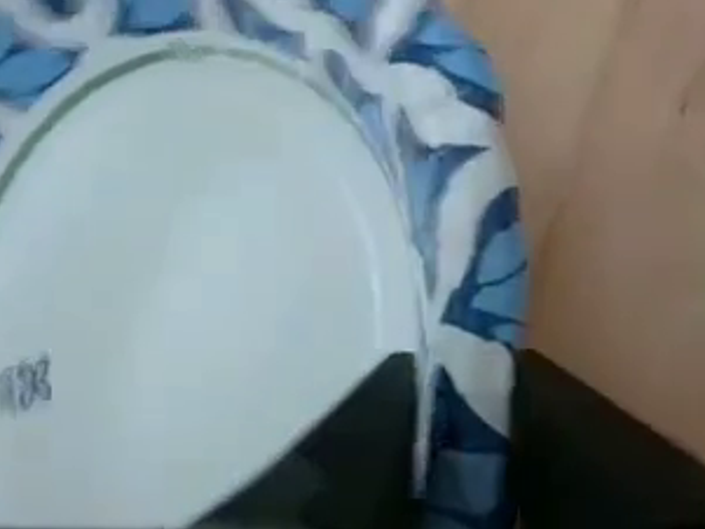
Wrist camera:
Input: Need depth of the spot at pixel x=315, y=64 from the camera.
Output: The spot at pixel x=315, y=64 lies at roughly 14.5 centimeters from the camera.
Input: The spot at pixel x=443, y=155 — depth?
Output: Relative to the camera, the spot at pixel x=443, y=155 sits at a depth of 10.9 centimeters.
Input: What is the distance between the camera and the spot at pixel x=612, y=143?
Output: From the lens, the spot at pixel x=612, y=143 is about 14.4 centimeters away.
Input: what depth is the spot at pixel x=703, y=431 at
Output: Measured from the camera, the spot at pixel x=703, y=431 is 12.8 centimeters away.
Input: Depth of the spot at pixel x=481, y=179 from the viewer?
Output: In this image, the depth of the spot at pixel x=481, y=179 is roughly 10.5 centimeters.
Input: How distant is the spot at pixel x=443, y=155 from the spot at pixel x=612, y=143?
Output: distance from the spot at pixel x=612, y=143 to the spot at pixel x=443, y=155 is roughly 5.1 centimeters
